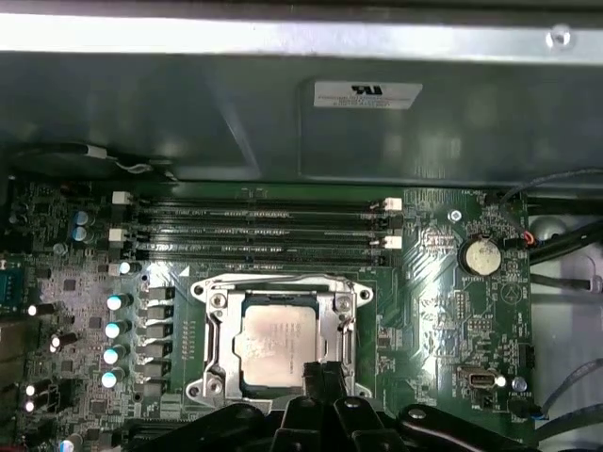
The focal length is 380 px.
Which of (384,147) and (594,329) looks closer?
(384,147)

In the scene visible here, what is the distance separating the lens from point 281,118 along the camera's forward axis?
130mm

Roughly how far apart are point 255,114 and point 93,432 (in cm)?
19.9

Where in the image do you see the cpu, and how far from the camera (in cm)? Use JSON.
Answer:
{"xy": [275, 344], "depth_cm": 20.3}

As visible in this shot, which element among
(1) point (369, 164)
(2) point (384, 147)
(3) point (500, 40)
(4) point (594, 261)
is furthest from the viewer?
(4) point (594, 261)

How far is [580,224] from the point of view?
0.769 feet

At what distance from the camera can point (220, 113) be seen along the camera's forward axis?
128 mm

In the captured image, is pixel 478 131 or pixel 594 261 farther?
pixel 594 261

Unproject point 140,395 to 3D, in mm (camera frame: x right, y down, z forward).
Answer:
(-90, 93, 209)

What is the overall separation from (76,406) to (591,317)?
30.9 centimetres

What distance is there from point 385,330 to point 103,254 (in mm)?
169

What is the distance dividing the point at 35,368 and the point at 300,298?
15.6 cm

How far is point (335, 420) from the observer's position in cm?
10.7

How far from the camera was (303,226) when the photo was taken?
215 millimetres

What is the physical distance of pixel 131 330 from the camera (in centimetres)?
21.2

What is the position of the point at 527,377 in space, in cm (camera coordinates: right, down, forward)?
(12.8, 8.3, 20.9)

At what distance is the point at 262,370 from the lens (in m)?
0.202

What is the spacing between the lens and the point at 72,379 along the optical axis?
20.9 centimetres
